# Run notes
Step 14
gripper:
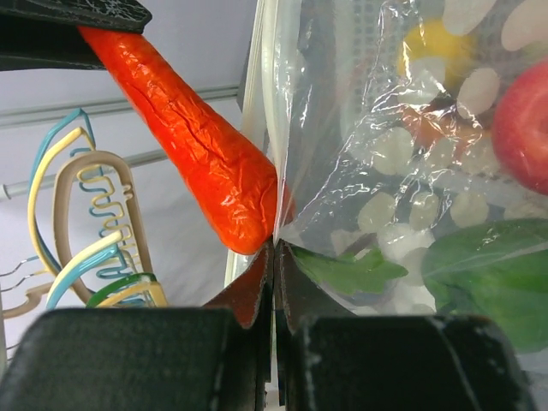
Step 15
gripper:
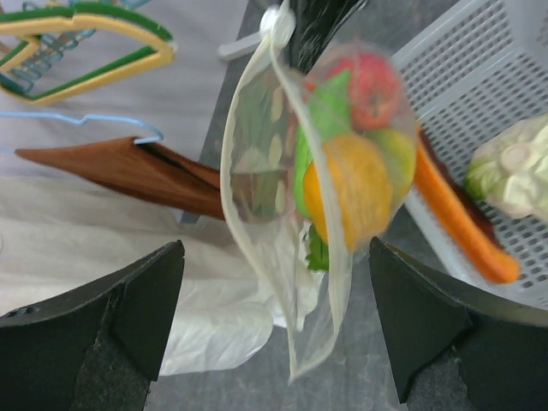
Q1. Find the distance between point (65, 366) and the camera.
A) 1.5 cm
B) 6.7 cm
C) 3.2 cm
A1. B)

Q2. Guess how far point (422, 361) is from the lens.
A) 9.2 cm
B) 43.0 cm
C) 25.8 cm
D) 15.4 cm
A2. A)

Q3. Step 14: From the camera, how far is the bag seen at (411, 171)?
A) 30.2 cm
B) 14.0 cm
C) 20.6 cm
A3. C)

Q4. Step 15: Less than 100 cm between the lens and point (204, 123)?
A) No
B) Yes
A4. B)

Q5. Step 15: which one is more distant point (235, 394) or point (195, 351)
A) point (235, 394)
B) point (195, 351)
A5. A)

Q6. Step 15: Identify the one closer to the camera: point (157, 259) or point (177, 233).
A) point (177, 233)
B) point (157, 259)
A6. B)

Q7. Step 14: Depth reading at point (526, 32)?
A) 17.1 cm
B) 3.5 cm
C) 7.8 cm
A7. A)

